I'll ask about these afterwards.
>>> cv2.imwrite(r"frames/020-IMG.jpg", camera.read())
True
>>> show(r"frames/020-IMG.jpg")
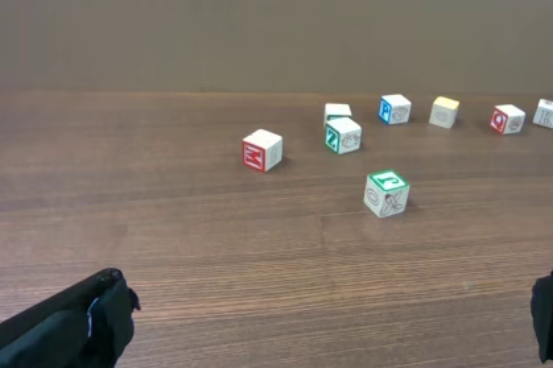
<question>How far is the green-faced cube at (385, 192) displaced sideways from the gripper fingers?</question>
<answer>4.0 cm right</answer>
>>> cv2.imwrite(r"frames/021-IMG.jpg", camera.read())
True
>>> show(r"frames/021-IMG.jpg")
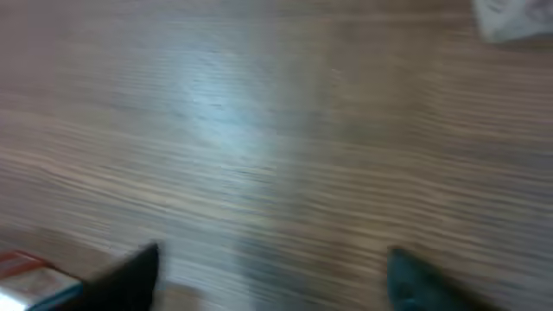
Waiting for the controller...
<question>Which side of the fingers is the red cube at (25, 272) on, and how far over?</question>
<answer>13.2 cm left</answer>
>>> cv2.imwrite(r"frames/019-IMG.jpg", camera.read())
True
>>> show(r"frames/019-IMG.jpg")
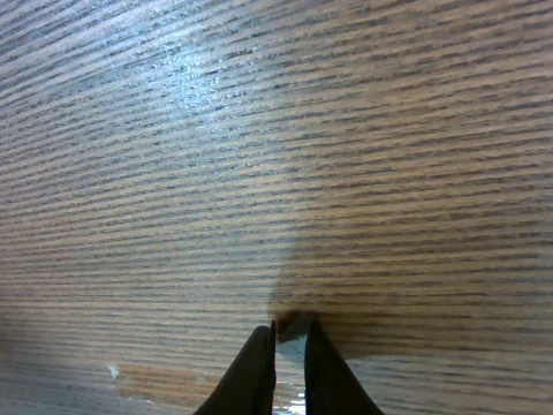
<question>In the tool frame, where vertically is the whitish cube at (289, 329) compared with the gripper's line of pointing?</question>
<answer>0.1 cm up</answer>
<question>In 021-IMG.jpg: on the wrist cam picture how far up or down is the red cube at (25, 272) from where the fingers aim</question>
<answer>4.8 cm down</answer>
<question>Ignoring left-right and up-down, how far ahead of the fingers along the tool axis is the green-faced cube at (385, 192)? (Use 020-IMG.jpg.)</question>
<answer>approximately 25.5 cm</answer>
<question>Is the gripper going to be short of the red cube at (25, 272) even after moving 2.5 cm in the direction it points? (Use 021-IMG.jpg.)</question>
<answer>yes</answer>
